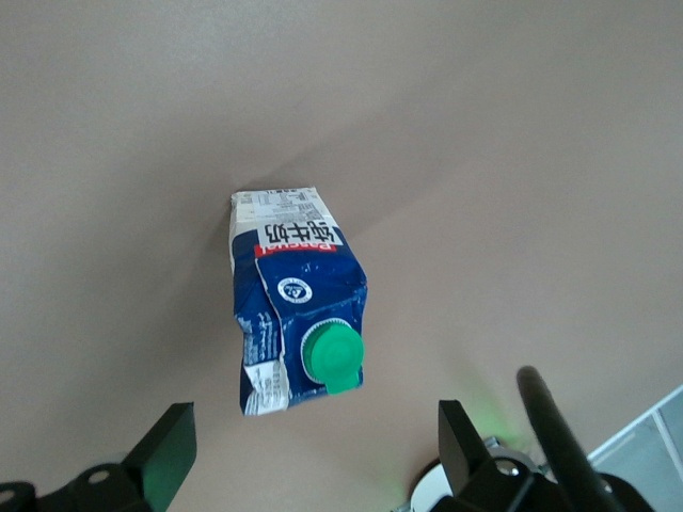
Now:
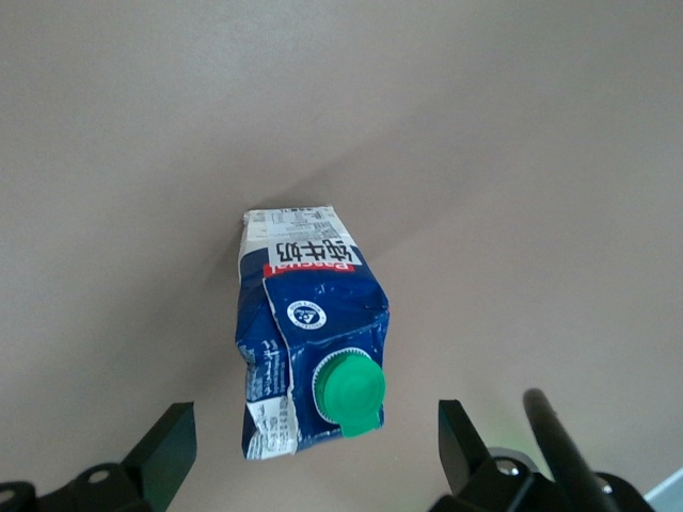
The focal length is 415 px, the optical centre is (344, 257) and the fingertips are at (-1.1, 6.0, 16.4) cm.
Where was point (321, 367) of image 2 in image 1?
[308, 336]
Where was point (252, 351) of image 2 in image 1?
[249, 322]
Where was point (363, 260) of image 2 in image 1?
[344, 240]
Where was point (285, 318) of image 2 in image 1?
[276, 293]
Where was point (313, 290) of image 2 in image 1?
[300, 269]
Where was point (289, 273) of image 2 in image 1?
[278, 253]
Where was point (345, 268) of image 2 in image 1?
[328, 248]
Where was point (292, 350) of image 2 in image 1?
[283, 321]
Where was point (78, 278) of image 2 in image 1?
[73, 258]
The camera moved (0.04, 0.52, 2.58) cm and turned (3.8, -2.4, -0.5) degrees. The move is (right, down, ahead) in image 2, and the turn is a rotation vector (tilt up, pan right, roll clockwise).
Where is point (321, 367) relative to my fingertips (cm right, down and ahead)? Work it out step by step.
In image 1: (308, 336)
Lens distortion: small
With the camera's turn undone = (308, 336) rotated by (-3.8, 2.4, 0.5) degrees = (324, 364)
Shift in x = 324 - 321 = 3 px, too small to triangulate
Estimated depth ≈ 17.8 cm
Right of the camera = (x - centre x) × depth / focal length = (321 - 344) × 17.8 / 415 = -1.0 cm
Down from the camera = (y - centre y) × depth / focal length = (367 - 257) × 17.8 / 415 = 4.7 cm
From the fingertips = (right, down, depth) - fingertips = (-1.0, 4.7, 17.8) - (-1.1, 6.0, 16.4) = (0.1, -1.3, 1.4) cm
Between the fingers? no
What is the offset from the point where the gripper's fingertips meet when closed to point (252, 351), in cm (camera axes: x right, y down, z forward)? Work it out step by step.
In image 1: (249, 322)
Lens distortion: small, but the point shifts too little to triangulate reliably
Estimated depth ≈ 16.5 cm
Right of the camera = (x - centre x) × depth / focal length = (252 - 344) × 16.5 / 415 = -3.7 cm
Down from the camera = (y - centre y) × depth / focal length = (351 - 257) × 16.5 / 415 = 3.7 cm
From the fingertips = (right, down, depth) - fingertips = (-3.7, 3.7, 16.5) - (-1.1, 6.0, 16.4) = (-2.6, -2.3, 0.1) cm
Between the fingers? no
